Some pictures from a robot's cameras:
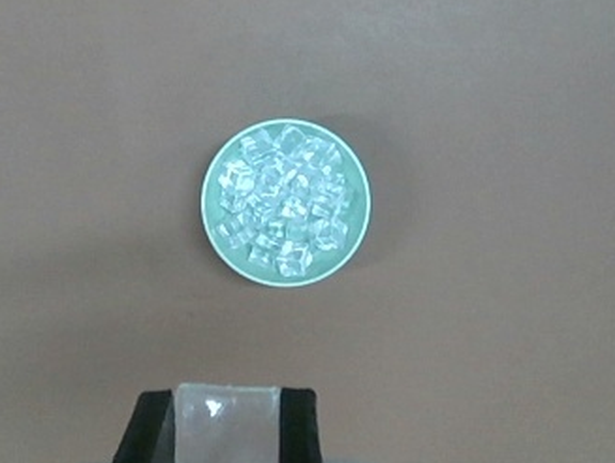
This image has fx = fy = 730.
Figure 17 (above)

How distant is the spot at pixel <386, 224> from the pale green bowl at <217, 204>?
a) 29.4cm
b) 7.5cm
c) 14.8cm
c

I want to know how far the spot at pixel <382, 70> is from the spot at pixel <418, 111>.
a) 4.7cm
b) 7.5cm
a

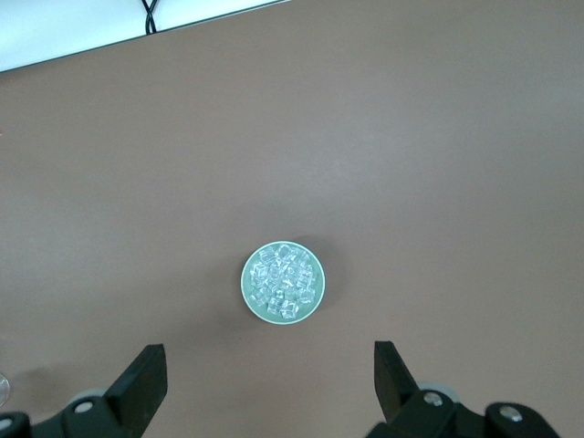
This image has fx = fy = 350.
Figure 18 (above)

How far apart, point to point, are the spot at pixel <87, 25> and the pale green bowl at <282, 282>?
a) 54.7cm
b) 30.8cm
a

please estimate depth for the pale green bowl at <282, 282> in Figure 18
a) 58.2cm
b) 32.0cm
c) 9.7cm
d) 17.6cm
a

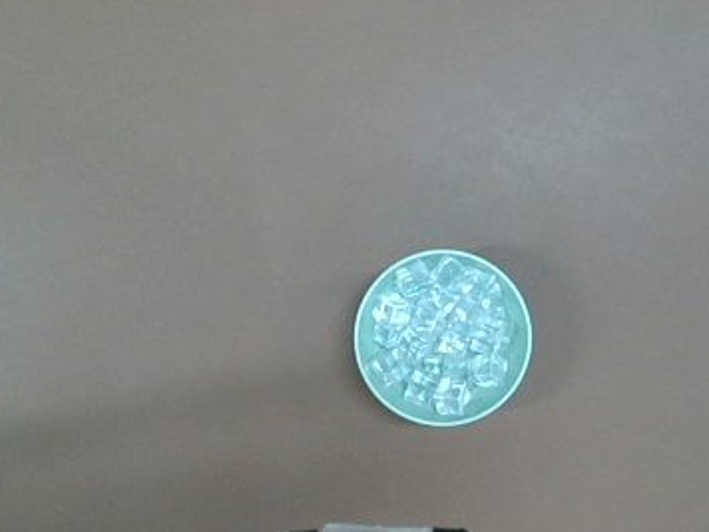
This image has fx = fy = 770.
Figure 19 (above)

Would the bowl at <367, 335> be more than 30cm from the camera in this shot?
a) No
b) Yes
b

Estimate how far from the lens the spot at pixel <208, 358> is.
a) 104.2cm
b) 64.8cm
b

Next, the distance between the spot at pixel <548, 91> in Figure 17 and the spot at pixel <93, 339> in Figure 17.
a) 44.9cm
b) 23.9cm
a

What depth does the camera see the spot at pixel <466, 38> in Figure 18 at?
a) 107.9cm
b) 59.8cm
b

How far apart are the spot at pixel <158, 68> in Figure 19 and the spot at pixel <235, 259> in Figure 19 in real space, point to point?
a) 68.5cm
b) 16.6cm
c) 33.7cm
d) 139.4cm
b

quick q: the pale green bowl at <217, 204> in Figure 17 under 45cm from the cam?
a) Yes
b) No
b

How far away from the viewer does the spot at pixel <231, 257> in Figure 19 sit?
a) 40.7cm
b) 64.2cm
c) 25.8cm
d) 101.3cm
b

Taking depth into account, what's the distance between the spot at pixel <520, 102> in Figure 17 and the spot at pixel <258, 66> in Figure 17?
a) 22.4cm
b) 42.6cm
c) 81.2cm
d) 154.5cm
a

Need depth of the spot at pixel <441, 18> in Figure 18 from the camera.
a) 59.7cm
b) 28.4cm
a

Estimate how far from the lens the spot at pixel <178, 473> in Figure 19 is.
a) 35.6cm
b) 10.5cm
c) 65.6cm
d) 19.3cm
c

